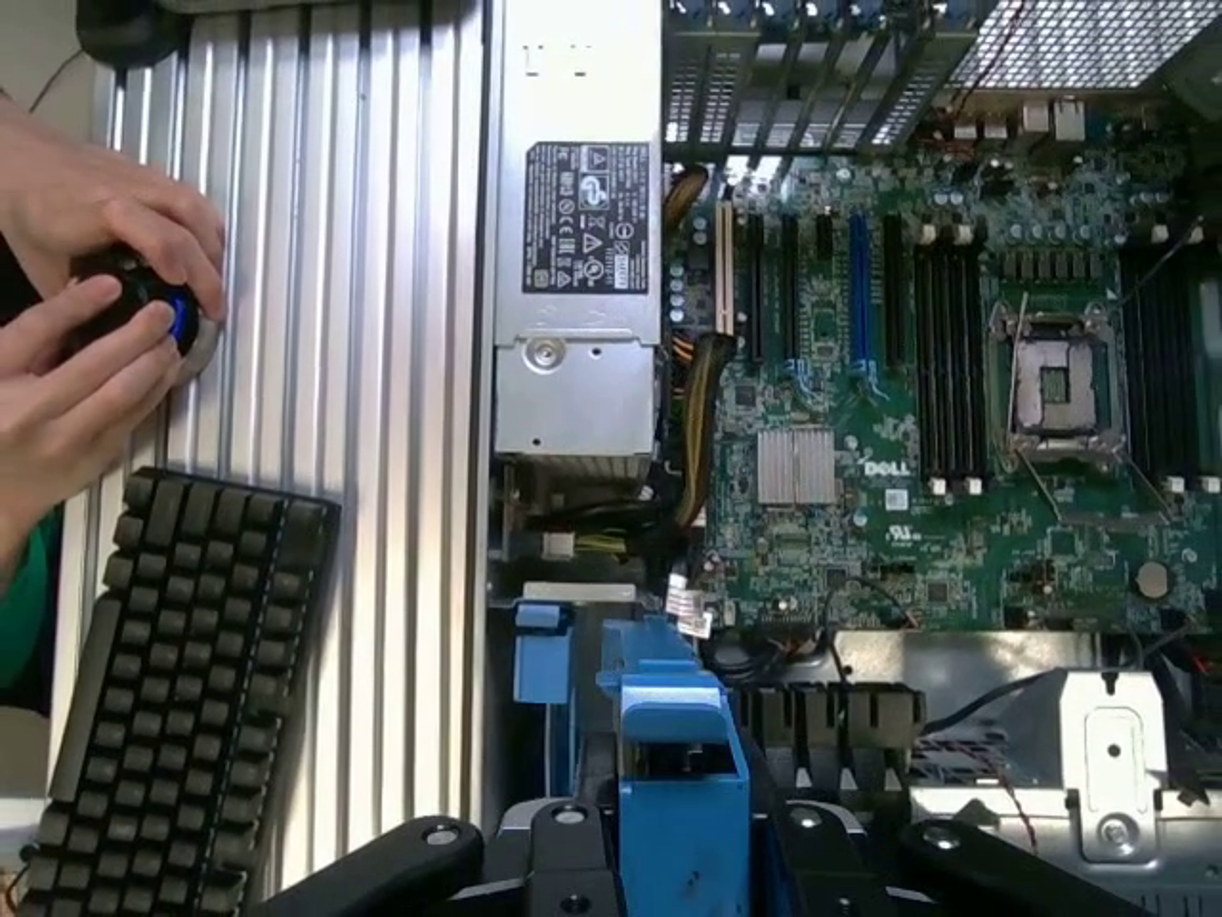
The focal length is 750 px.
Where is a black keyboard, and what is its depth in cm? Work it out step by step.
Pixel: (182, 690)
Edge pixels: (76, 684), (280, 735)
Size in pixels = √((280 - 76)² + (735 - 684)²) = 210 px
Physical size ≈ 11.9 cm
Depth = focal length × physical size / size in pixels = 750 × 11.9 / 210 = 42.5 cm
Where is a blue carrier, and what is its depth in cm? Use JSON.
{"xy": [671, 734], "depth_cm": 11.0}
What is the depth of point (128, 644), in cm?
42.2
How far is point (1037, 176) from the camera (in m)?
0.447
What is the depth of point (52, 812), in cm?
41.4
